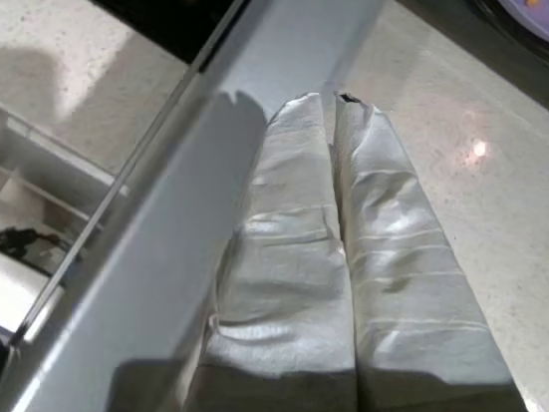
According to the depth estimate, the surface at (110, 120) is 431 mm from the camera.
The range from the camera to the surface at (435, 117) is 520 mm.
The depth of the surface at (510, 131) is 545 mm.
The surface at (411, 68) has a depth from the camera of 516 mm.
